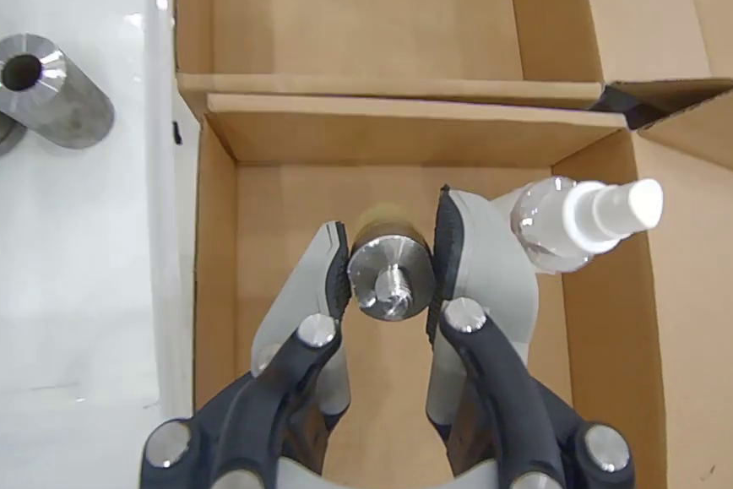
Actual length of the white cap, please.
roughly 3.1 cm

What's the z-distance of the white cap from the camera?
roughly 13.1 cm

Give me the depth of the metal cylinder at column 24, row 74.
roughly 17.6 cm

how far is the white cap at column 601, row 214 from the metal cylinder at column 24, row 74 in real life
roughly 25.2 cm

